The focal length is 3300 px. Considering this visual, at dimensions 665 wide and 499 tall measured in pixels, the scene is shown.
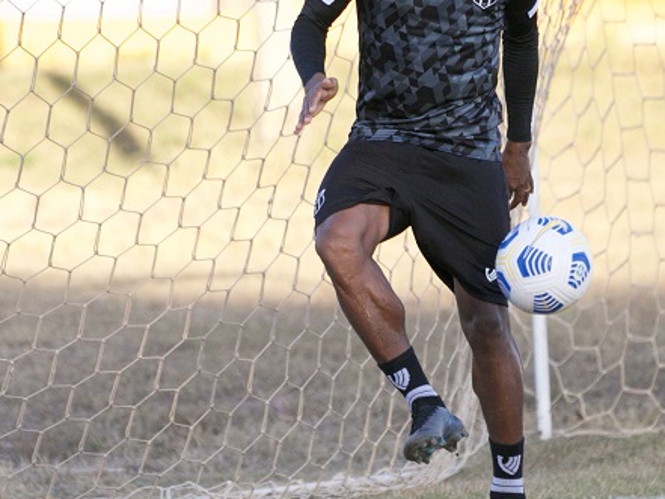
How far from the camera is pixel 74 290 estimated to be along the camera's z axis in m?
18.6

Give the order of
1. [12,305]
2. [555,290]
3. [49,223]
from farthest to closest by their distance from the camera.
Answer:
[49,223] → [12,305] → [555,290]

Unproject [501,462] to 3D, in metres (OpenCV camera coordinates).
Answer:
(0.44, 0.56, 8.64)

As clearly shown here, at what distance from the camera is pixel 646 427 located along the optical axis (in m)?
13.5

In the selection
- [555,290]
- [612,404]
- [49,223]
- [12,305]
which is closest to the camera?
[555,290]

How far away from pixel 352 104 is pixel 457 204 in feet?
48.0

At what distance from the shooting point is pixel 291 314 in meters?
17.0

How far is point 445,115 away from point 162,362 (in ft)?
19.5

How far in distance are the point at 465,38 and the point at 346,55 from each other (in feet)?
57.7

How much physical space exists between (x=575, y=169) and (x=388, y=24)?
53.4 feet

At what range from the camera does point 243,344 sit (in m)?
15.6

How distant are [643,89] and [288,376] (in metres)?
12.7

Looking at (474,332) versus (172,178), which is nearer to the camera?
(474,332)

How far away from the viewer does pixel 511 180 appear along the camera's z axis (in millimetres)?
9532

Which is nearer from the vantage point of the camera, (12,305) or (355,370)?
(355,370)

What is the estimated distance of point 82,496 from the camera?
11600 mm

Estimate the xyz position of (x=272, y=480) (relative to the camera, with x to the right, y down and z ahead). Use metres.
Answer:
(-0.22, 0.85, 12.13)

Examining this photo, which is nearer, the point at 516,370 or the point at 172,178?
the point at 516,370

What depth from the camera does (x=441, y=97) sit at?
8.65 m

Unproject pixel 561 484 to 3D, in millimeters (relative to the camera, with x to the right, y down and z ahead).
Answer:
(809, 831, 11636)

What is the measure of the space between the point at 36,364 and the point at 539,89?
299 cm

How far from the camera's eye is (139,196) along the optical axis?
78.9 ft

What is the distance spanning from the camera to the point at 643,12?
105ft
